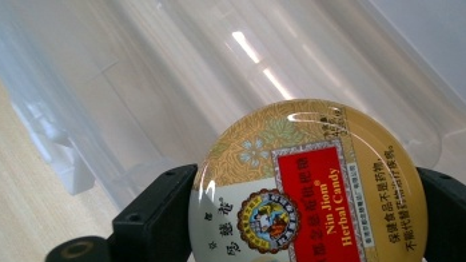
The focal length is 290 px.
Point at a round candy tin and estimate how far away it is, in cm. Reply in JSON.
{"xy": [307, 210], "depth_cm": 8.0}
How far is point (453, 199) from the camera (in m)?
0.075
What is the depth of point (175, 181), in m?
0.084
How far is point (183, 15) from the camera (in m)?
0.230
